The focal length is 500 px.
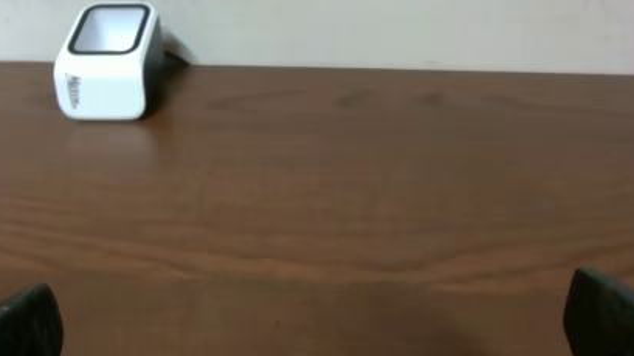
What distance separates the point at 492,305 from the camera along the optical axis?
0.31 metres

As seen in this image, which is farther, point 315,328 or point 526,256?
point 526,256

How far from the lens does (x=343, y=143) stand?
18.09 inches

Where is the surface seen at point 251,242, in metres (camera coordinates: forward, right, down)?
(0.352, -0.045, 0.044)

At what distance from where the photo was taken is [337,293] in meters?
0.32

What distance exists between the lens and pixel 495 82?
0.57 metres

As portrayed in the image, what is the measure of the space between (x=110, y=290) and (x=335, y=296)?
14.0 cm

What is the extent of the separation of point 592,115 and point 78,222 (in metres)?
0.48

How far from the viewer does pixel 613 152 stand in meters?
0.45

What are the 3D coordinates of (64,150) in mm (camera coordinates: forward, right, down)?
(448, -230, -25)

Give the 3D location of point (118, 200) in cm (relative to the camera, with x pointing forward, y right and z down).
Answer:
(38.9, -15.5, 1.7)

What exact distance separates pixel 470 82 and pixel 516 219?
0.24 metres

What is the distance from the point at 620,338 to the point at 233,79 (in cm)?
52.9

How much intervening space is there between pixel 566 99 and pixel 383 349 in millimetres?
381

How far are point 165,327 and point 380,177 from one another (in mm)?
205

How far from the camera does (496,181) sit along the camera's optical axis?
411mm

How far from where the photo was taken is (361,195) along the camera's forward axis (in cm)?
39.6

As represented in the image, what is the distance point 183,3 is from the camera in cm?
56.8

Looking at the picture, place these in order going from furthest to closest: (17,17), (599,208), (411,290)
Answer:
1. (17,17)
2. (599,208)
3. (411,290)

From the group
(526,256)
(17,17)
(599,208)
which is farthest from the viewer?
(17,17)

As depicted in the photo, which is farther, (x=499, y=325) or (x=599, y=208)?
(x=599, y=208)

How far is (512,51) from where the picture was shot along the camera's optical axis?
58.2 cm

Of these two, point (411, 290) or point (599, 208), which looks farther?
point (599, 208)
